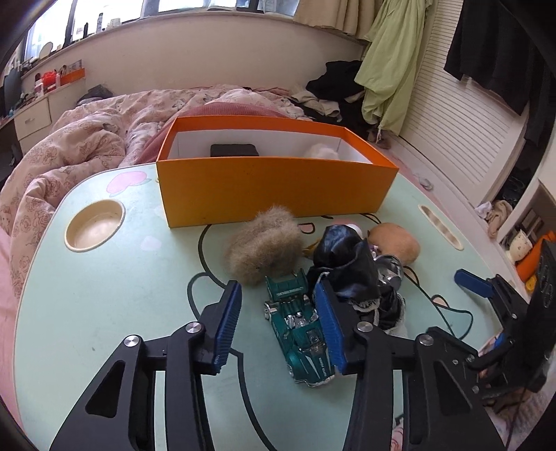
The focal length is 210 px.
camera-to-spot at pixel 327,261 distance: 4.8 inches
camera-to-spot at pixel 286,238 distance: 5.0 inches
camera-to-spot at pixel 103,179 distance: 8.2 inches
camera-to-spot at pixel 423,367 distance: 1.9 inches
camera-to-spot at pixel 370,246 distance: 6.5 inches
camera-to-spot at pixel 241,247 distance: 5.2 inches
